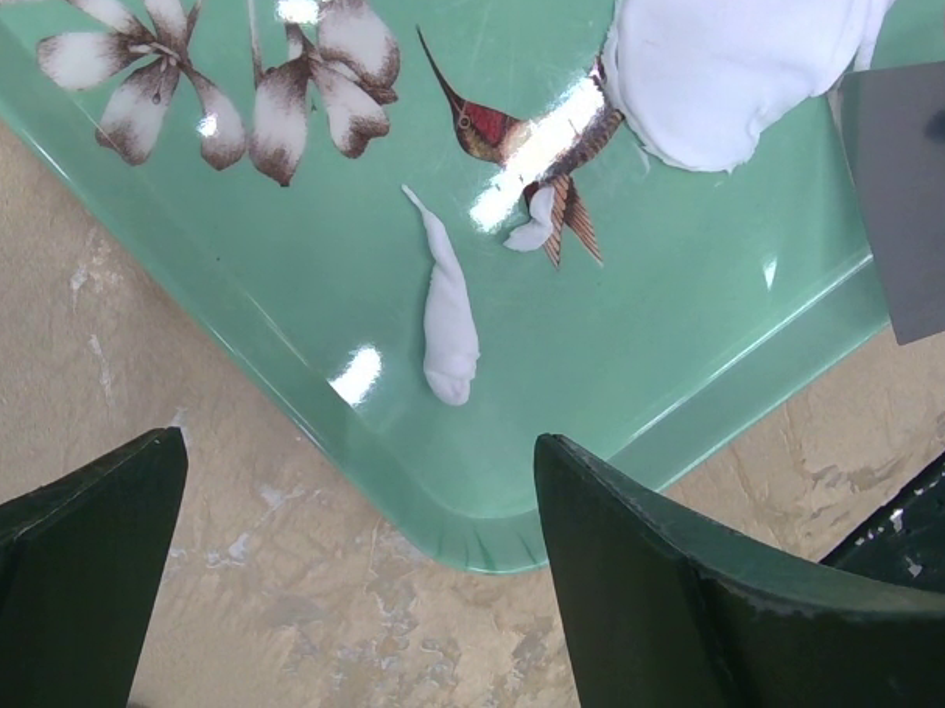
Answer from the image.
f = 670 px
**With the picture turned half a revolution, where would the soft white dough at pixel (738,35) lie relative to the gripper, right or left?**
left

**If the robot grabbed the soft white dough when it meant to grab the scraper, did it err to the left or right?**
left

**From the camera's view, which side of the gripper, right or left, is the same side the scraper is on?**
right

